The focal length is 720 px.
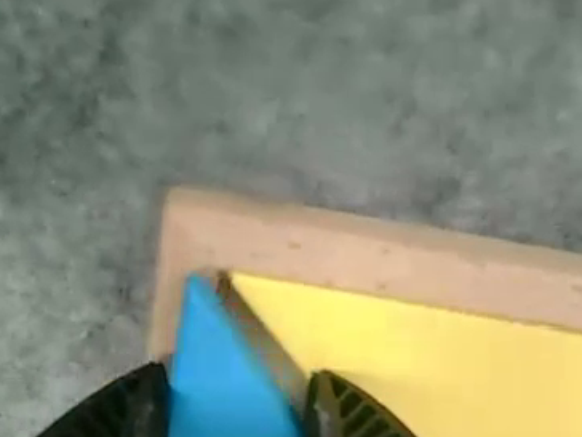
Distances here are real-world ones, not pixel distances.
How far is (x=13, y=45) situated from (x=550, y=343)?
0.329 ft

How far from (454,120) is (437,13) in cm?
1.7

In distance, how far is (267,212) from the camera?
11.9 cm

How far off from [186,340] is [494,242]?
5.5 centimetres

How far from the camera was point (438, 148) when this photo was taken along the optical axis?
0.119m

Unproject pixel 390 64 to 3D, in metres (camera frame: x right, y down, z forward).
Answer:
(0.015, -0.023, 0.114)

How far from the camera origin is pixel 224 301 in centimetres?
12.1

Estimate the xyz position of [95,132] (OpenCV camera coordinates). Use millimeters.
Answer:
(-32, -14, 117)

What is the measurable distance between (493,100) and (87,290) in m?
0.076

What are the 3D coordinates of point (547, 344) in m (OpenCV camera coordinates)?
(0.044, 0.022, 0.125)

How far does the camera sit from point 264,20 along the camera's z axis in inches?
4.36

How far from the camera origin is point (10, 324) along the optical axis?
0.429 feet

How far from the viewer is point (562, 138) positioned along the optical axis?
119 millimetres

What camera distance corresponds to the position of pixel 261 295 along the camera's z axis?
0.120 m

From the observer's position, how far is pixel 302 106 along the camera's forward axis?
11.6 centimetres

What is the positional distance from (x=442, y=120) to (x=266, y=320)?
43mm

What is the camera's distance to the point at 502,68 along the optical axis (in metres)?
0.114

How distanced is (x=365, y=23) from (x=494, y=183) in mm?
34
